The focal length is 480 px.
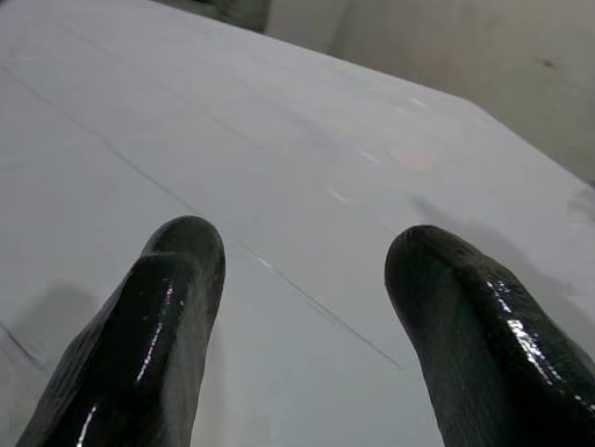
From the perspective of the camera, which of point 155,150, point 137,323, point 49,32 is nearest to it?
point 137,323

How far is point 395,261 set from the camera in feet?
0.334

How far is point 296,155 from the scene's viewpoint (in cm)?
35.8

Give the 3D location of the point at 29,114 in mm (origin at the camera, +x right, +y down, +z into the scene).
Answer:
(-155, -63, 261)

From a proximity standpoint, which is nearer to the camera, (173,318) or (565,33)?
(173,318)

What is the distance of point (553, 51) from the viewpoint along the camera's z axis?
37.94 inches

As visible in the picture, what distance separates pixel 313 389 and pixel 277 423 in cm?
2.2

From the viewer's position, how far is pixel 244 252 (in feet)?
0.749

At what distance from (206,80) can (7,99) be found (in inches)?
7.79

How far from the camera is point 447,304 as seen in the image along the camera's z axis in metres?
0.080

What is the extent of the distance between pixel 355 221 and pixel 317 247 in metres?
0.052

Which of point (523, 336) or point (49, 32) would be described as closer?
point (523, 336)

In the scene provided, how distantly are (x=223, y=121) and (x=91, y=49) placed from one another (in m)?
0.144

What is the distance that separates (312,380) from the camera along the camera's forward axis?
0.176 meters

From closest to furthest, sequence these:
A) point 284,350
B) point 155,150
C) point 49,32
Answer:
point 284,350 → point 155,150 → point 49,32

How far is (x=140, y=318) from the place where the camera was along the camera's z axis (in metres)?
0.064

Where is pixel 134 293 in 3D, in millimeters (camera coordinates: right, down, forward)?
(-24, 10, 68)

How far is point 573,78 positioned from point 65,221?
1.010 meters

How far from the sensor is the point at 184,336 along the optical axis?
68 mm

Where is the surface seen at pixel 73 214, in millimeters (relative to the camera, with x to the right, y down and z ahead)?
(-99, -4, 203)

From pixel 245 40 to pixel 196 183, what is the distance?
1.524ft

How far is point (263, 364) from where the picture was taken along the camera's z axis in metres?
0.174
